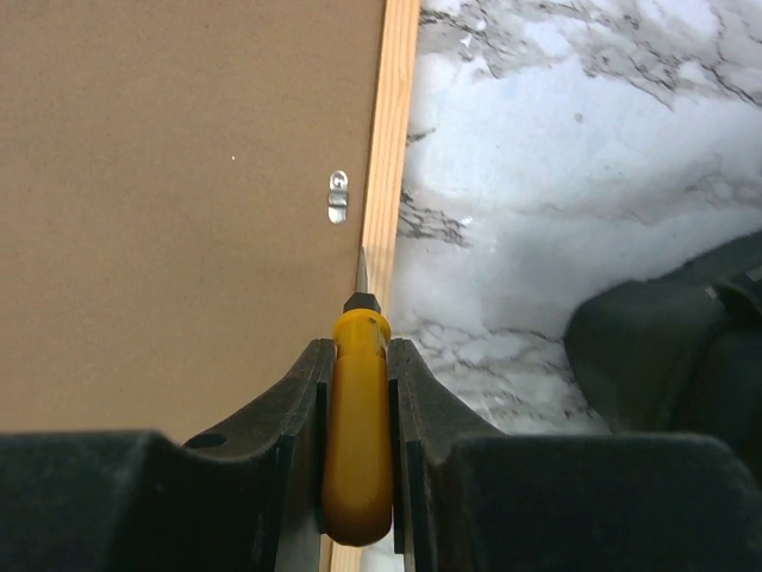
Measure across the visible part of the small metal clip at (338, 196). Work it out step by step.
Real size ~ 2.4 cm
Opposite edges: (338, 171), (338, 223)
Size in pixels = 223 - 171 = 52 px
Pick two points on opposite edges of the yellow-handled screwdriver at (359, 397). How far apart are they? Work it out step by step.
Real size ~ 1.5 cm
Opposite edges: (329, 397), (388, 397)
Size in pixels = 388 - 329 = 59 px
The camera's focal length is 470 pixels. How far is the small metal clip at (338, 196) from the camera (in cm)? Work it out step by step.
Depth = focal length * real size / size in pixels = 470 * 2.4 / 52 = 21.7 cm
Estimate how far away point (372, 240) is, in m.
0.217
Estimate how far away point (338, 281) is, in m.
0.223
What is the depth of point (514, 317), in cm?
24.0
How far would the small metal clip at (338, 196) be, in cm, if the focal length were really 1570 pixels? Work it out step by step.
Depth = focal length * real size / size in pixels = 1570 * 2.4 / 52 = 72.5 cm
